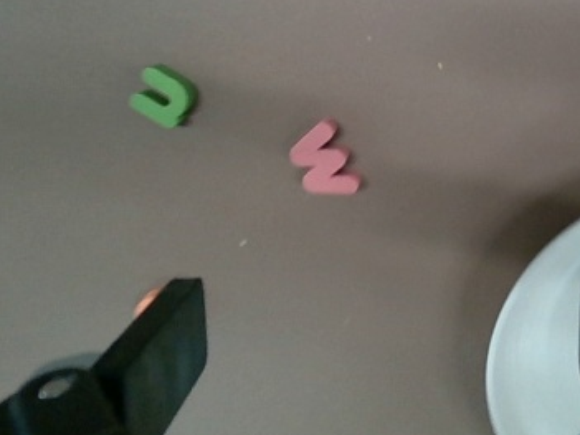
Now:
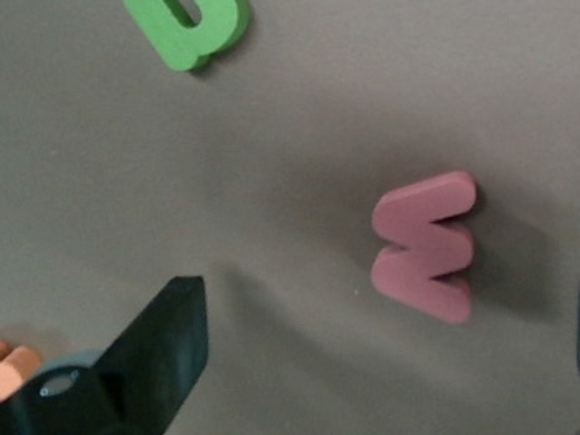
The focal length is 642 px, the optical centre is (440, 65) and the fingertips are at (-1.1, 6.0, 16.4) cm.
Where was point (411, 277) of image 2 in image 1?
[322, 179]
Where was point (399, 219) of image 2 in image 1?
[303, 153]
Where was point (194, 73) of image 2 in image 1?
[179, 125]
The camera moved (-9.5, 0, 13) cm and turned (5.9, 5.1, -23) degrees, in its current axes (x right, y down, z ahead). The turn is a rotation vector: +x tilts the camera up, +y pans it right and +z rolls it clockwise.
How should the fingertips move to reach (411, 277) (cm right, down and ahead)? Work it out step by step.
Same point in image 1: (322, 179)
Lens distortion: small
Without the rotation = (322, 179) rotated by (-5.9, -5.1, 23) degrees = (210, 181)
Parallax in x = 210 - 411 = -201 px
Pixels from centre = 210 - 440 = -230 px
Depth = (focal length * move right - pixels from centre * move ahead) / parallax = (642 * (-9.5) - (-230) * 13) / (-201) = (-6099 - (-2990)) / (-201) = -3109 / (-201) = 15.5 cm
Right of the camera = (x - centre x) * depth / focal length = (411 - 440) * 15.5 / 642 = -0.7 cm
Down from the camera = (y - centre y) * depth / focal length = (277 - 65) * 15.5 / 642 = 5.1 cm
Offset = (right, down, depth) - fingertips = (-0.7, 5.1, 15.5) - (-1.1, 6.0, 16.4) = (0.4, -0.9, -0.9) cm
Would closing now pinch that exact spot? yes
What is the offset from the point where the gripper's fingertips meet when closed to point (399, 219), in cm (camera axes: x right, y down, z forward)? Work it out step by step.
Same point in image 1: (303, 153)
Lens distortion: small
Without the rotation = (303, 153) rotated by (-5.9, -5.1, 23) degrees = (203, 148)
Parallax in x = 203 - 399 = -196 px
Pixels from centre = 203 - 440 = -237 px
Depth = (focal length * move right - pixels from centre * move ahead) / parallax = (642 * (-9.5) - (-237) * 13) / (-196) = (-6099 - (-3081)) / (-196) = -3018 / (-196) = 15.4 cm
Right of the camera = (x - centre x) * depth / focal length = (399 - 440) * 15.4 / 642 = -1.0 cm
Down from the camera = (y - centre y) * depth / focal length = (219 - 65) * 15.4 / 642 = 3.7 cm
Offset = (right, down, depth) - fingertips = (-1.0, 3.7, 15.4) - (-1.1, 6.0, 16.4) = (0.1, -2.3, -1.0) cm
Would closing now pinch that exact spot? no
